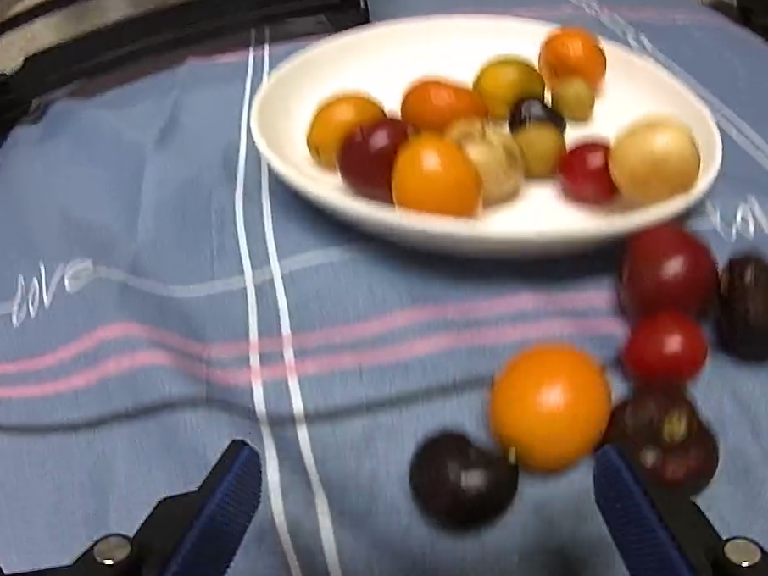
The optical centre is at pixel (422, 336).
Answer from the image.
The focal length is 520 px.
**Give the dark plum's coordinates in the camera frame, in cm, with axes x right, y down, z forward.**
[1.0, 4.7, 13.7]

